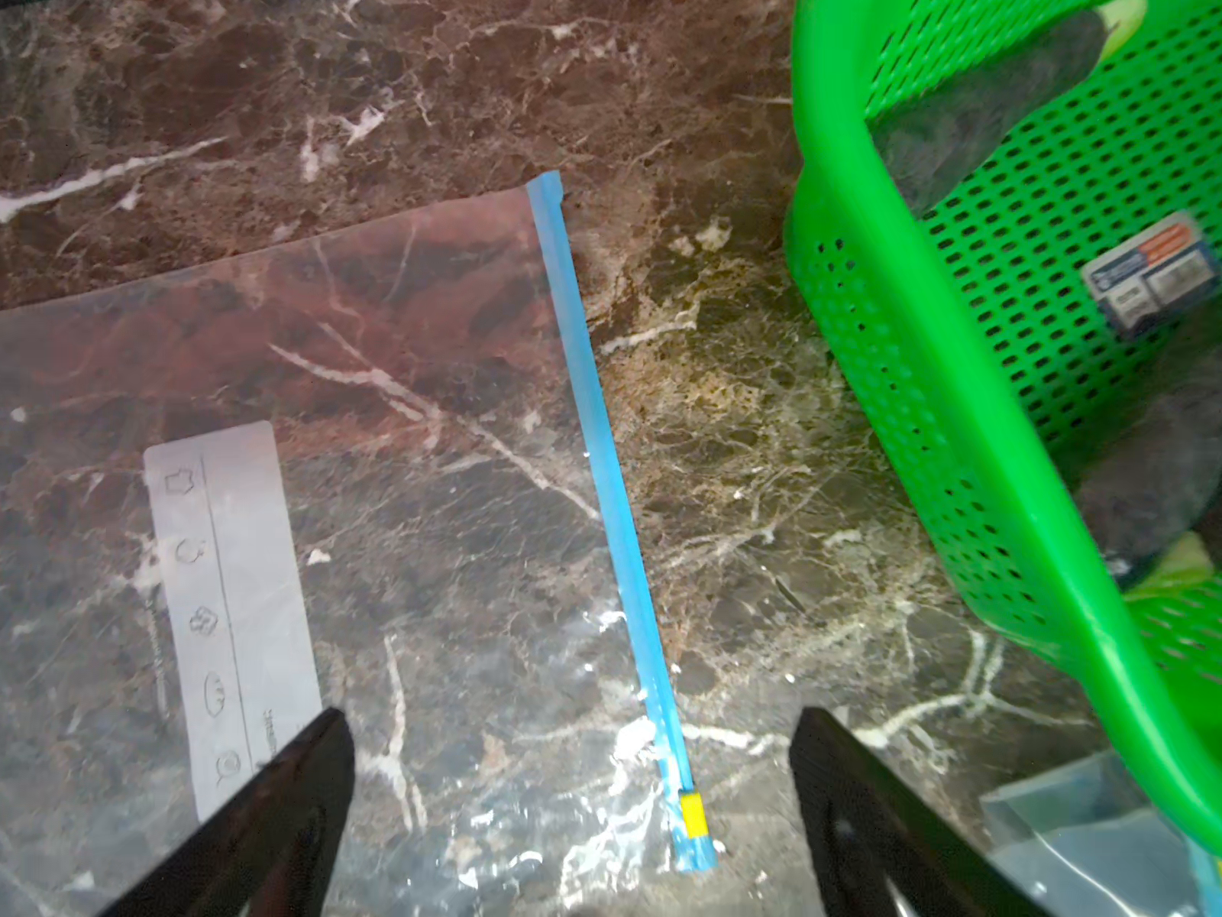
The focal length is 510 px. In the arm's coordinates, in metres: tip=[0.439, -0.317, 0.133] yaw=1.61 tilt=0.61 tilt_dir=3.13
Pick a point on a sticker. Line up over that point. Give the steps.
Sticker: at (218, 501)
Spot straight below the gripper: (560, 620)
Gap right in the image ≈ -0.138 m
Gap up in the image ≈ 0.045 m
Image right, in the arm's axes = (cos(yaw), sin(yaw)) = (cos(1.61), sin(1.61)) = (-0.039, 0.999)
Image up, in the arm's axes = (-sin(yaw), cos(yaw)) = (-0.999, -0.039)
Move = gap right · image right + gap up · image up = -0.138 · (-0.039, 0.999) + 0.045 · (-0.999, -0.039) = (-0.040, -0.140) m
Target = tip + move = (0.439, -0.317) + (-0.040, -0.140) = (0.399, -0.457) m
Distance to move = √((-0.040)² + (-0.140)²) = 0.146 m
Lined up before the move (within 0.02 m)? 0.146 ≥ 0.02, so no
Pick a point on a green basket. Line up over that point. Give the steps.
Green basket: at (987, 364)
Spot straight below the gripper: (560, 620)
Gap right in the image ≈ 0.094 m
Gap up in the image ≈ 0.068 m
Image right, in the arm's axes = (cos(yaw), sin(yaw)) = (cos(1.61), sin(1.61)) = (-0.039, 0.999)
Image up, in the arm's axes = (-sin(yaw), cos(yaw)) = (-0.999, -0.039)
Move = gap right · image right + gap up · image up = 0.094 · (-0.039, 0.999) + 0.068 · (-0.999, -0.039) = (-0.072, 0.091) m
Target = tip + move = (0.439, -0.317) + (-0.072, 0.091) = (0.367, -0.226) m
Distance to move = √((-0.072)² + 0.091²) = 0.116 m
Lined up before the move (within 0.02 m)? 0.116 ≥ 0.02, so no
